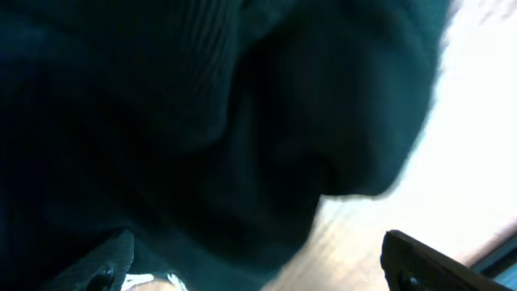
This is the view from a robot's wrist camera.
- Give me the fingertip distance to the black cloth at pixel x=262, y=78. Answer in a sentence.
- Right now, the black cloth at pixel x=262, y=78 is 0.064 m from the gripper tips.
